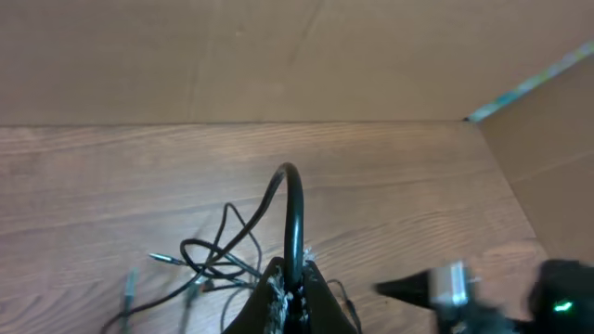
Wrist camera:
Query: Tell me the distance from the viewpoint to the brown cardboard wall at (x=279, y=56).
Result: Approx. 47.7 centimeters.
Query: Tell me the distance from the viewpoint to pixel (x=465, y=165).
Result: Approx. 85.3 centimeters.
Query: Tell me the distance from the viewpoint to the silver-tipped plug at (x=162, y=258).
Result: Approx. 46.1 centimeters.
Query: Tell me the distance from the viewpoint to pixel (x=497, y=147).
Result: Approx. 92.6 centimeters.
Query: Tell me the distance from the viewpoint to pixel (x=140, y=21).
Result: Approx. 36.0 centimeters.
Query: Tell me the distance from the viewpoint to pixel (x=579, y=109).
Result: Approx. 74.5 centimeters.
